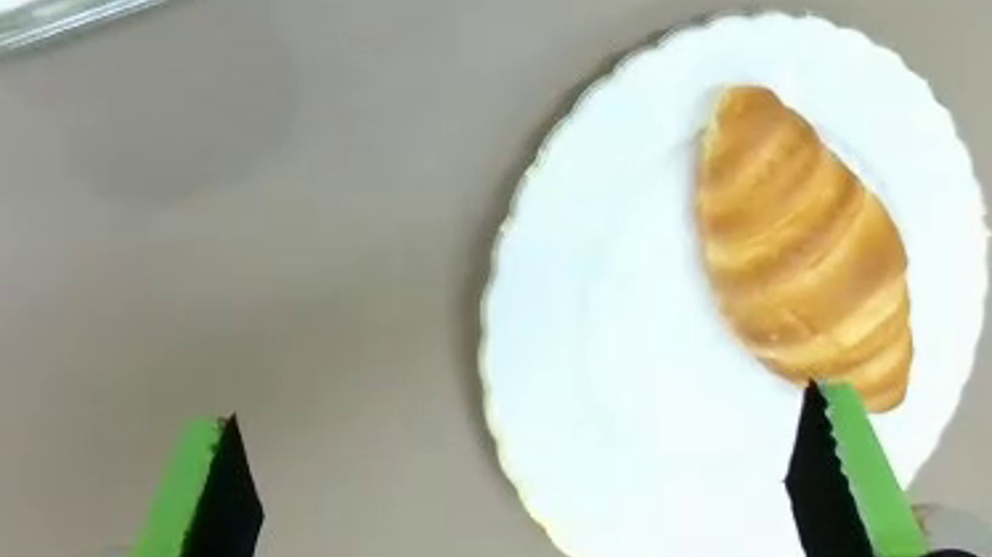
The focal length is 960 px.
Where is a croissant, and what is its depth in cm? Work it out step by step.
Location: (805, 245)
Opposite edges: (727, 328), (871, 190)
Size in pixels = √((871 − 727)² + (328 − 190)²) = 199 px
Physical size ≈ 7.0 cm
Distance = focal length × physical size / size in pixels = 960 × 7.0 / 199 = 33.8 cm
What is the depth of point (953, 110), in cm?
36.8
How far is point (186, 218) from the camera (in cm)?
29.7
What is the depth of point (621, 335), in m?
0.329
